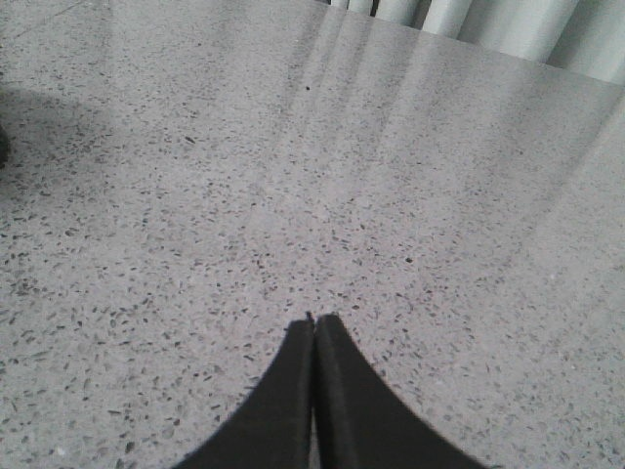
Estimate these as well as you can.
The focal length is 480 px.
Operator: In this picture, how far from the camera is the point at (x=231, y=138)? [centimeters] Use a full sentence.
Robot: The camera's distance to the point at (x=231, y=138) comes out to 26.4 cm.
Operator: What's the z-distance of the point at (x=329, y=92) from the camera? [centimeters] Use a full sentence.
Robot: The depth at the point at (x=329, y=92) is 35.0 cm.
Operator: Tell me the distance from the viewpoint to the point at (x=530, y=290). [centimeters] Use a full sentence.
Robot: The point at (x=530, y=290) has a depth from the camera of 22.2 cm.
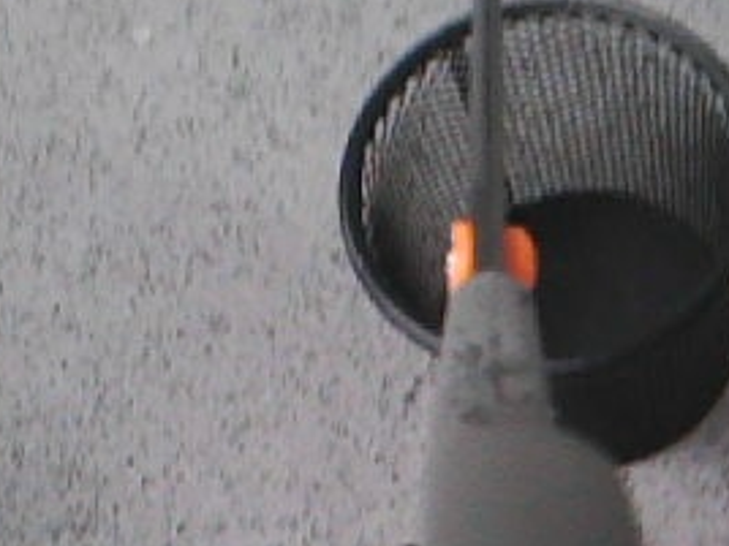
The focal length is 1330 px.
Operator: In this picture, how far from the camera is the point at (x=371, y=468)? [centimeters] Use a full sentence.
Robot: The camera's distance to the point at (x=371, y=468) comes out to 35.6 cm.
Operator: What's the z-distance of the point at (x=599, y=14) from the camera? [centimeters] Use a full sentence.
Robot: The depth at the point at (x=599, y=14) is 29.0 cm.
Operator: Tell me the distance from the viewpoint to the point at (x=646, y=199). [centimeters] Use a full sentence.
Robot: The point at (x=646, y=199) has a depth from the camera of 34.8 cm.
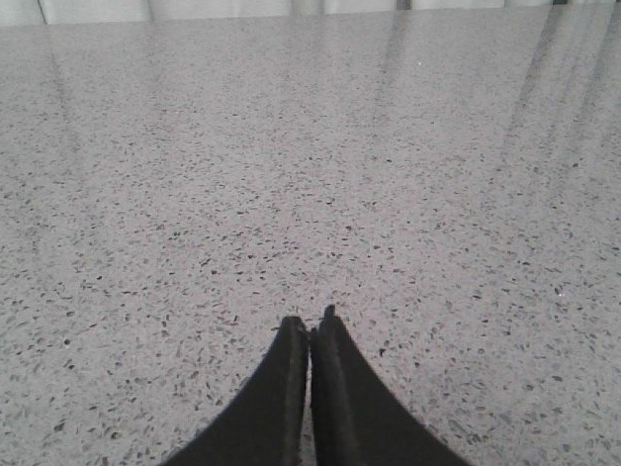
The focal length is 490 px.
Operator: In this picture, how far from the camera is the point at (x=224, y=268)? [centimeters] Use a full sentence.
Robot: The camera's distance to the point at (x=224, y=268) comes out to 20.1 cm.
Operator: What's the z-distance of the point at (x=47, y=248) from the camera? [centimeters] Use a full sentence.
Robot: The depth at the point at (x=47, y=248) is 21.0 cm.
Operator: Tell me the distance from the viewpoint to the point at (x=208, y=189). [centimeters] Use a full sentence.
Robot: The point at (x=208, y=189) has a depth from the camera of 24.9 cm.
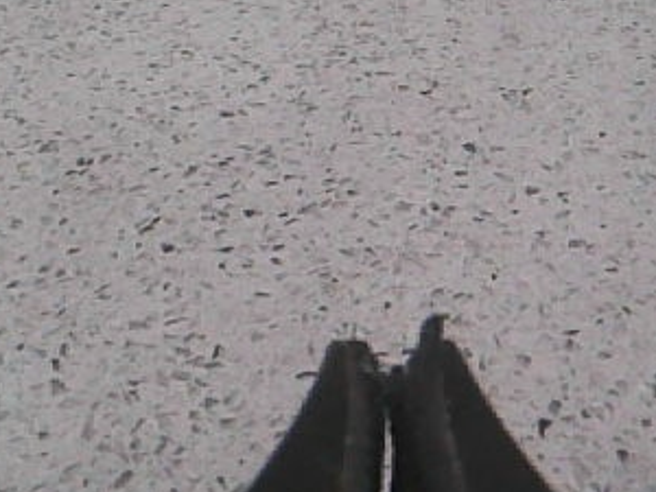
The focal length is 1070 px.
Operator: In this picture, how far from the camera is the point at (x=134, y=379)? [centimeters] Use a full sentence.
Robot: The camera's distance to the point at (x=134, y=379) comes out to 17.7 cm.
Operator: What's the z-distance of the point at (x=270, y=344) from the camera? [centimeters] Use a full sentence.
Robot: The depth at the point at (x=270, y=344) is 18.1 cm.
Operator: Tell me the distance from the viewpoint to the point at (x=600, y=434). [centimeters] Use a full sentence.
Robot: The point at (x=600, y=434) has a depth from the camera of 16.7 cm.
